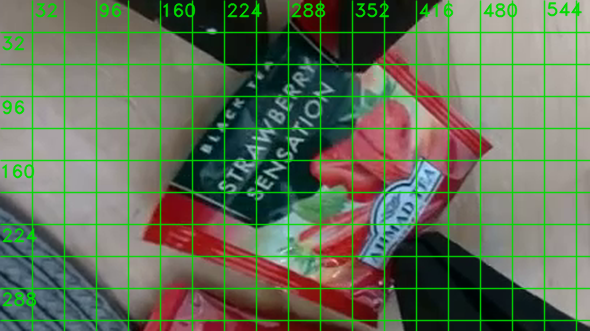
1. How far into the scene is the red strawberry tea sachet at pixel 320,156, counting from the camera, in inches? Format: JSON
{"result_in": 4.2}
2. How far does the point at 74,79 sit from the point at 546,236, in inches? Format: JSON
{"result_in": 5.6}
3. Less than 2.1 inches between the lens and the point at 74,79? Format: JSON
{"result": false}
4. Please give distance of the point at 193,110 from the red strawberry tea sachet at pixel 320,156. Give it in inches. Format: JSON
{"result_in": 1.1}
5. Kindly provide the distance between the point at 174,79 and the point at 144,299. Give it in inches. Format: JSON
{"result_in": 1.9}
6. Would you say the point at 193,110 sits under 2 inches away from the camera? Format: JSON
{"result": false}
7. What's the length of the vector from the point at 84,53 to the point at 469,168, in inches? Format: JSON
{"result_in": 3.8}
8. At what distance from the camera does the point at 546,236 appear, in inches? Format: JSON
{"result_in": 5.8}
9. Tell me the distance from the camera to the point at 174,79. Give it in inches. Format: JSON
{"result_in": 3.9}
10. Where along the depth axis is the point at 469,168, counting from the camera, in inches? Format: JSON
{"result_in": 4.9}
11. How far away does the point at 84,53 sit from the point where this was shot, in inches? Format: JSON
{"result_in": 3.7}
